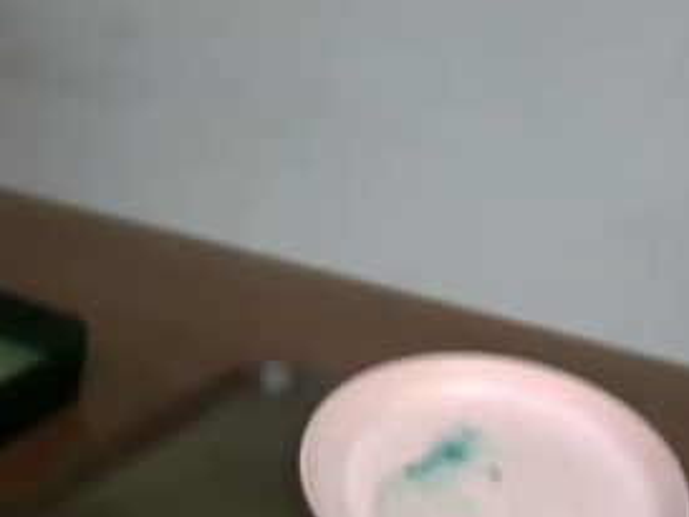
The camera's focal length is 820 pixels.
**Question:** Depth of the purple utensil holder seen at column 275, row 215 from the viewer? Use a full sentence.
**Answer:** I can't answer that: there isn't a purple utensil holder in the photo.

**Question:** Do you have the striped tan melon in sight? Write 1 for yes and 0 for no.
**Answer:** 0

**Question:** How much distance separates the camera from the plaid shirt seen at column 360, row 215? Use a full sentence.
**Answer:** I'd need a view that shows the plaid shirt, and this one doesn't.

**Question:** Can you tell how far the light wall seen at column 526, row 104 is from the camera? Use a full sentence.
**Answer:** Relative to the camera, the light wall seen at column 526, row 104 sits at a depth of 61.5 centimeters.

